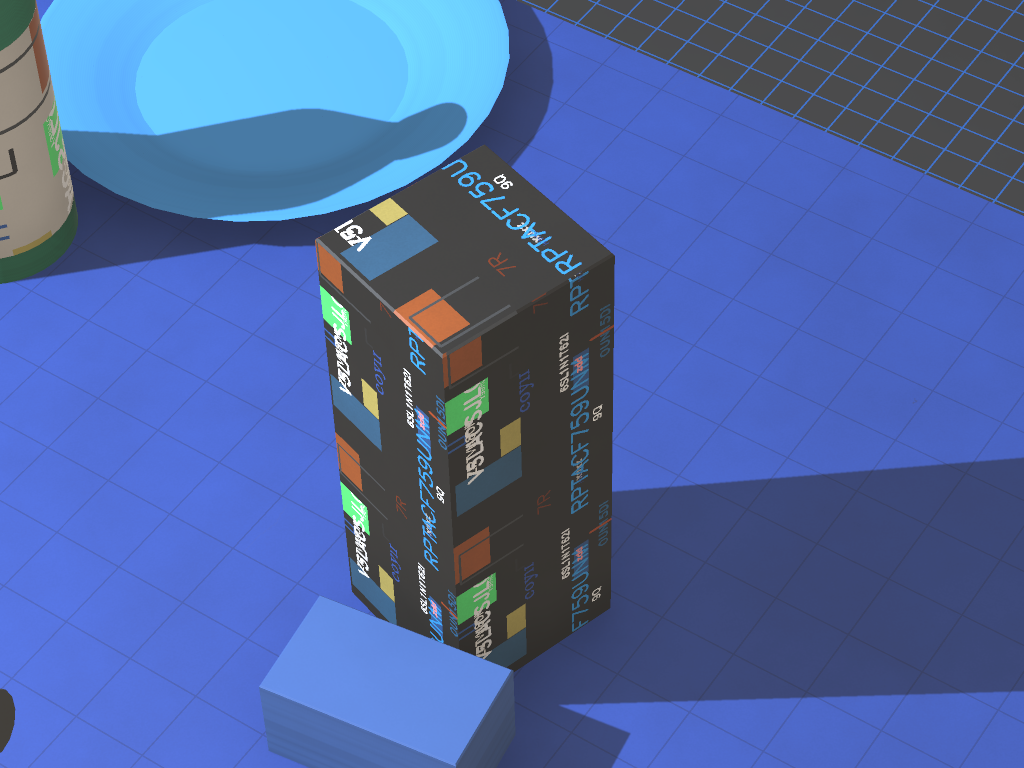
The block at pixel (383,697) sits 95.5 centimeters from the camera.
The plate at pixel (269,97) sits 122.0 centimeters from the camera.
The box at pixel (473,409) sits 88.8 centimeters from the camera.
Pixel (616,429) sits 109.0 centimeters from the camera.
